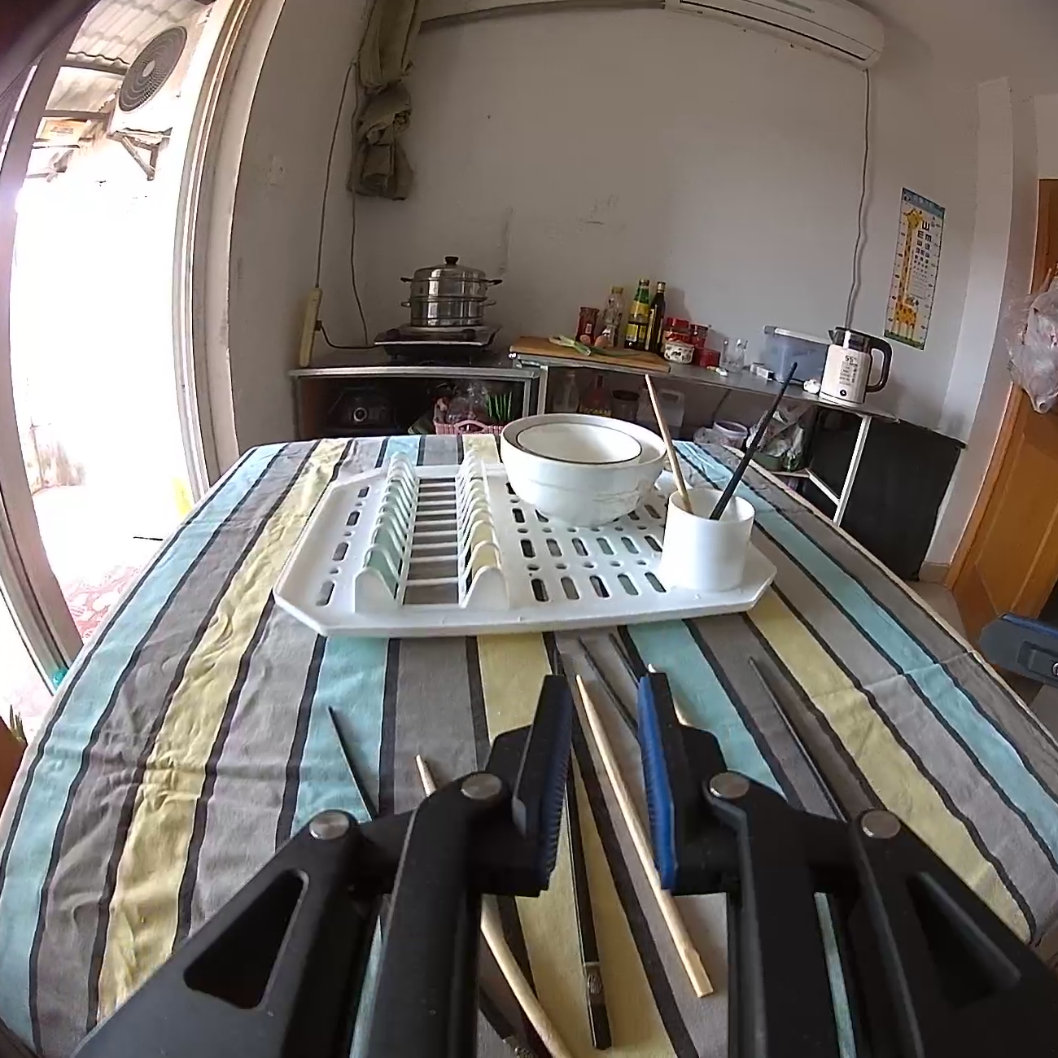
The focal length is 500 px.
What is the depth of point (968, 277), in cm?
148.2
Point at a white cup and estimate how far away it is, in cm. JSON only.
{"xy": [706, 553], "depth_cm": 36.6}
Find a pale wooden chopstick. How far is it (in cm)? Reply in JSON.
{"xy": [493, 934], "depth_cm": 15.4}
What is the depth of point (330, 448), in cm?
58.9
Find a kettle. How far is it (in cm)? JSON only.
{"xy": [845, 380], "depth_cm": 131.1}
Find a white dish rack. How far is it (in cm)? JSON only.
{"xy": [403, 548], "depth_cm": 39.0}
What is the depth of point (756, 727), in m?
0.278
